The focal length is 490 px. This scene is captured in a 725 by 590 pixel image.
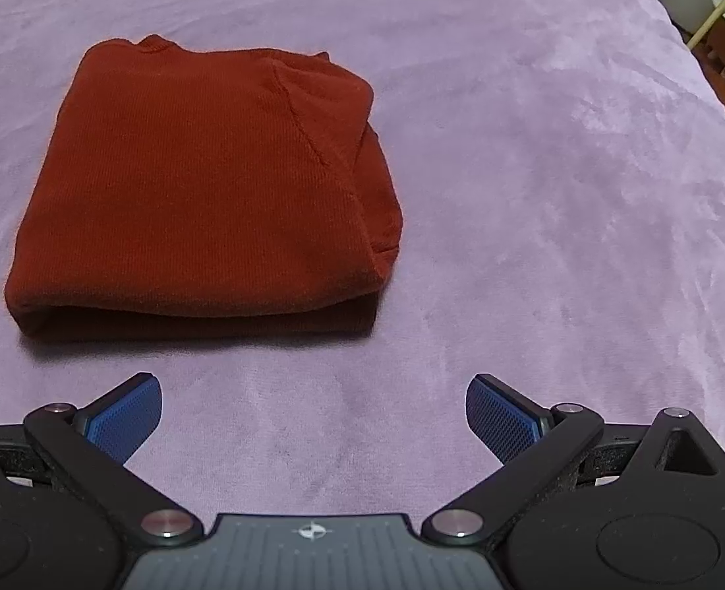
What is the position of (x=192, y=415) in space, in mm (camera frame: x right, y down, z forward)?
(-89, 65, 247)

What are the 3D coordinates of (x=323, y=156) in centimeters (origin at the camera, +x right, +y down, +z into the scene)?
(-2.2, -8.1, 28.1)

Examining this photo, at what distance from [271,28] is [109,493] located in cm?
47.2

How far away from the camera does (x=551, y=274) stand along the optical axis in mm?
320

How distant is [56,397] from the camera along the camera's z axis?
23.6 cm

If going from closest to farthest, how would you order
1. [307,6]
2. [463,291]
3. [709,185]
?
[463,291], [709,185], [307,6]

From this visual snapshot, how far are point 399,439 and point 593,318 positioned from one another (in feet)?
0.51

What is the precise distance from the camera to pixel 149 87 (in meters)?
0.29

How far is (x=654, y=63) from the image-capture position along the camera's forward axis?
49.7 centimetres

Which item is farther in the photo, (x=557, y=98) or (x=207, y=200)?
(x=557, y=98)

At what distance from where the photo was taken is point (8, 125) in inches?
13.06

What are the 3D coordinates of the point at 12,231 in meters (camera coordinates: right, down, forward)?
(-0.246, -0.042, 0.282)

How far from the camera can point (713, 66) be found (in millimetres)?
1613

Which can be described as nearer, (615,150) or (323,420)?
(323,420)

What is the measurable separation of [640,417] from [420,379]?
14.5 centimetres

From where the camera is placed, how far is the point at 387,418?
0.26m

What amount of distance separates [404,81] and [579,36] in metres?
0.27

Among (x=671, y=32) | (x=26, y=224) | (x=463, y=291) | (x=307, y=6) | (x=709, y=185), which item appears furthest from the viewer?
(x=671, y=32)

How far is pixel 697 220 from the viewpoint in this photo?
36.9 centimetres

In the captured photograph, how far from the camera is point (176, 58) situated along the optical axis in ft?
1.15

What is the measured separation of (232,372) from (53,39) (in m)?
0.43

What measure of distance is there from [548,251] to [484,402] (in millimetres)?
241

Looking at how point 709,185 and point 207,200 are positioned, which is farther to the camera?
point 709,185
